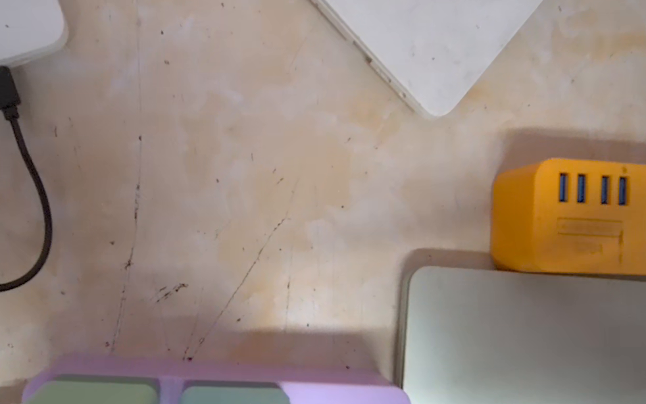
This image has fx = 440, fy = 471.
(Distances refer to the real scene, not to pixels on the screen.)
Q1. The spot at pixel (x=487, y=345) from the spot at pixel (x=587, y=91), distance? Tell me briefly.
A1. Straight line: 142 millimeters.

Q2. The spot at pixel (x=96, y=307) from the spot at pixel (x=577, y=366), distance? Tell me briefly.
A2. Straight line: 235 millimeters.

Q3. The spot at pixel (x=615, y=191) from the spot at pixel (x=498, y=320), distance? Tell me briefly.
A3. Straight line: 76 millimeters.

Q4. Between the spot at pixel (x=587, y=91) and the spot at pixel (x=498, y=320), what's closest to the camera? Answer in a sentence.
A4. That's the spot at pixel (x=498, y=320).

Q5. Say the depth of the spot at pixel (x=487, y=345). Answer in a sentence.
A5. The depth is 219 millimeters.

